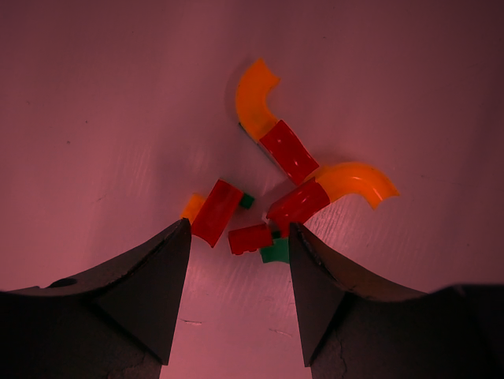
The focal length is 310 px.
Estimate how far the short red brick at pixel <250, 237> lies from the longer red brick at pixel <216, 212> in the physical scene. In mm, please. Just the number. 26
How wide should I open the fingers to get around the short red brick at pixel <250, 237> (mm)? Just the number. 14
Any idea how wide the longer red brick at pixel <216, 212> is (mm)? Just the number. 16
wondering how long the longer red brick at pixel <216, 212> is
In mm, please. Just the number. 32
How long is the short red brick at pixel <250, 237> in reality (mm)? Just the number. 24
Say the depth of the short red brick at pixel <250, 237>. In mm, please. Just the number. 174
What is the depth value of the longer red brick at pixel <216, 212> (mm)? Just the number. 164
